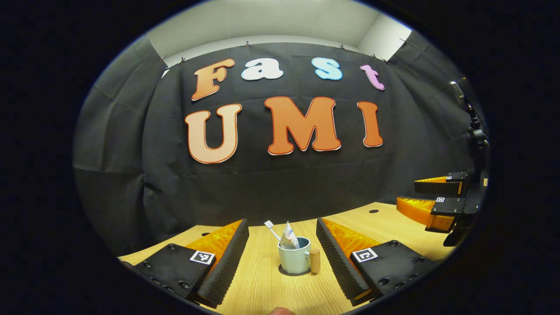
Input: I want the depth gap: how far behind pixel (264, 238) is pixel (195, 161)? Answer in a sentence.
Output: My estimate is 0.091 m.
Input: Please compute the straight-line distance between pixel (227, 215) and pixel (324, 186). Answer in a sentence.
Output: The distance is about 0.529 m.
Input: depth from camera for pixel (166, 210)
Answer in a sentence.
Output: It's 0.529 m away.
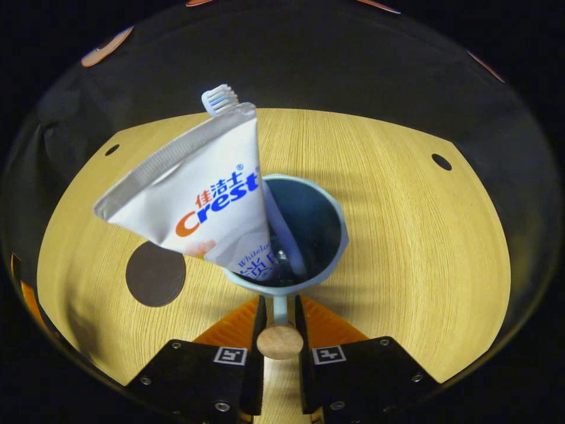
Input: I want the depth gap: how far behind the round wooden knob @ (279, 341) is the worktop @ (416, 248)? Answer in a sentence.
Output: My estimate is 0.121 m.
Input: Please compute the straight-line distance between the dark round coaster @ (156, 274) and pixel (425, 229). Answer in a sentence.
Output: The distance is about 0.362 m.
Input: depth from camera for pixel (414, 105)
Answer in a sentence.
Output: It's 0.283 m away.
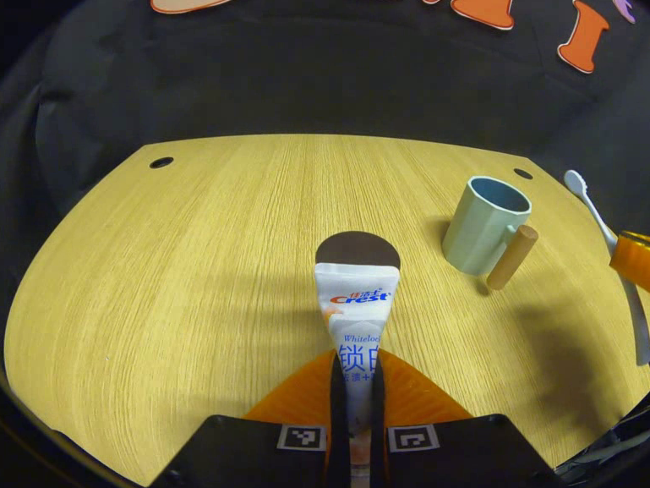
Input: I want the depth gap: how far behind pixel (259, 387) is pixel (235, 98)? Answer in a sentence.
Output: My estimate is 0.320 m.
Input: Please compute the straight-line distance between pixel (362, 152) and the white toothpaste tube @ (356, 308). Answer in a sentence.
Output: The distance is about 0.468 m.
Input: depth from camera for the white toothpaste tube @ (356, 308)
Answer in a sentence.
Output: It's 0.136 m away.
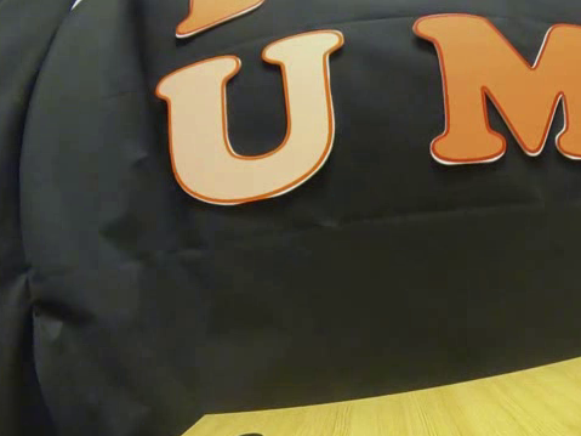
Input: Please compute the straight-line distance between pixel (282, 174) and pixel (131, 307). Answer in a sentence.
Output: The distance is about 0.339 m.
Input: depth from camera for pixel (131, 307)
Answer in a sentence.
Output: It's 0.597 m away.
